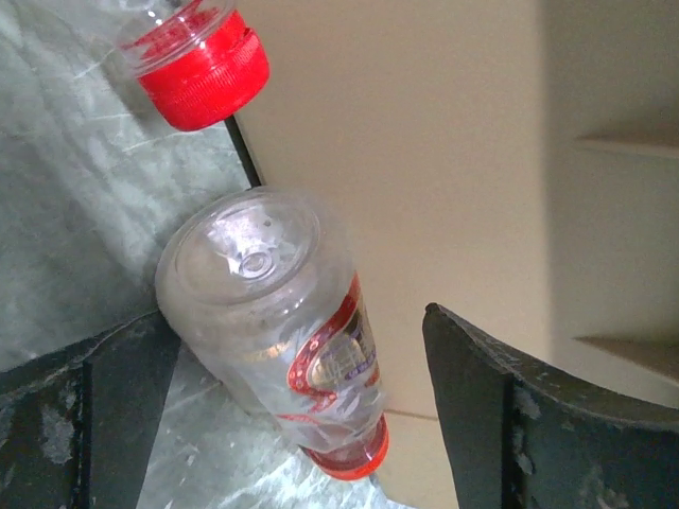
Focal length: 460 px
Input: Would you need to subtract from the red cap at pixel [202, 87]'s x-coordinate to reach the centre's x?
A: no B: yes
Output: A
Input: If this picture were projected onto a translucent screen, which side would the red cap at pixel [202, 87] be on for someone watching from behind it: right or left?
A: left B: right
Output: B
